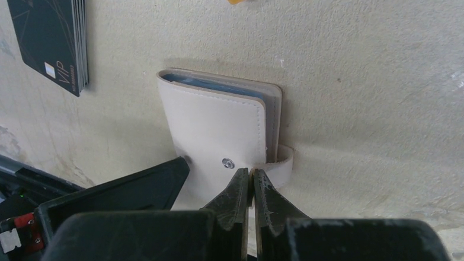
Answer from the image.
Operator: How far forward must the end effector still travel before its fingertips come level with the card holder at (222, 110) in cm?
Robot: 2.5 centimeters
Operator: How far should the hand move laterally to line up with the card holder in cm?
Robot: Left: 1.7 centimeters
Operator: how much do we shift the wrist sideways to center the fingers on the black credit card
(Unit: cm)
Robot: Left: 13.0 centimeters
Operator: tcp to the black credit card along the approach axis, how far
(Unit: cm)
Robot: 8.4 centimeters
